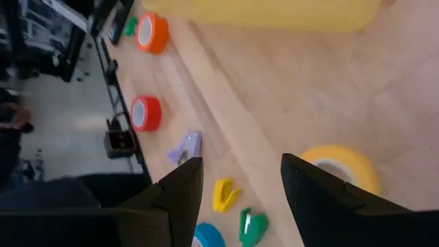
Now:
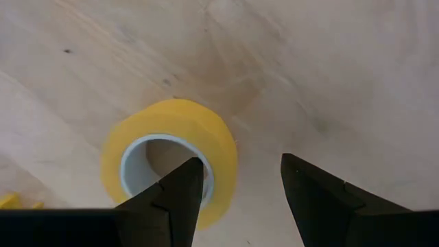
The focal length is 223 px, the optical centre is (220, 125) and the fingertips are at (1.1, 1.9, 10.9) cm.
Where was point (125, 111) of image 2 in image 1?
[307, 146]
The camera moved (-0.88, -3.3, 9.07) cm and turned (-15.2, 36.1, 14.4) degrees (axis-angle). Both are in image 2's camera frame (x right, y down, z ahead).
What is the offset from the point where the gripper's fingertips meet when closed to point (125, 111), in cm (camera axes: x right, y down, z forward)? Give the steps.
Same point in image 1: (307, 146)
Lens distortion: small
Corrected for the turn = (307, 146) rotated by (15.2, -36.1, -14.4) degrees = (157, 81)
Disparity in x = 157 - 125 = 32 px
Pixels from centre = 157 - 220 = -63 px
Depth = (focal length * move right - pixels from centre * move ahead) / disparity = (223 * (-0.88) - (-63) * 9.07) / 32 = (-196.24 - (-571.41)) / 32 = 375.17 / 32 = 11.7 cm
Right of the camera = (x - centre x) * depth / focal length = (125 - 220) * 11.7 / 223 = -5.0 cm
Down from the camera = (y - centre y) * depth / focal length = (111 - 125) * 11.7 / 223 = -0.7 cm
Offset = (right, down, depth) - fingertips = (-5.0, -0.7, 11.7) - (1.1, 1.9, 10.9) = (-6.1, -2.6, 0.8) cm
Between the fingers? no
